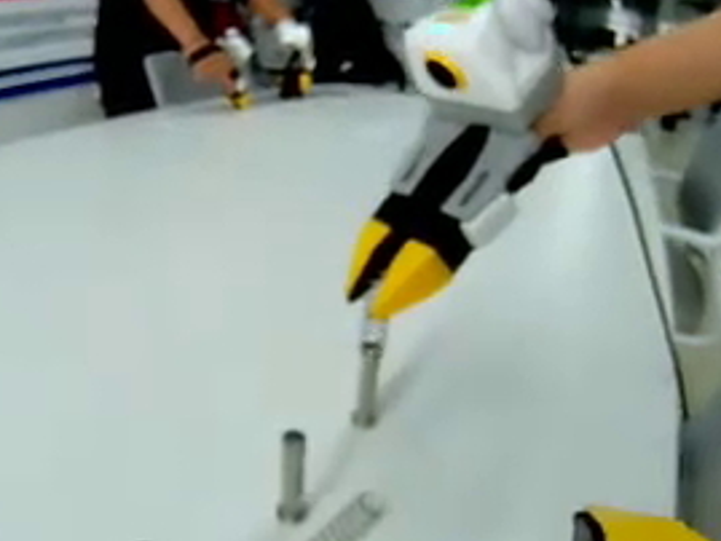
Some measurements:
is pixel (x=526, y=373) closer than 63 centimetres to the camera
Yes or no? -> yes
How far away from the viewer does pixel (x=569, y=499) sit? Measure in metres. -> 0.306 metres
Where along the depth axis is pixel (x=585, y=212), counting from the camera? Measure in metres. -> 0.786 metres
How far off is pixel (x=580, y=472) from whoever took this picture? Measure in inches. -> 12.9 inches
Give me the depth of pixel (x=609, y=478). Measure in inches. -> 12.7 inches
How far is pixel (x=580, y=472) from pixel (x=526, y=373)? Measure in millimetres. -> 108 millimetres
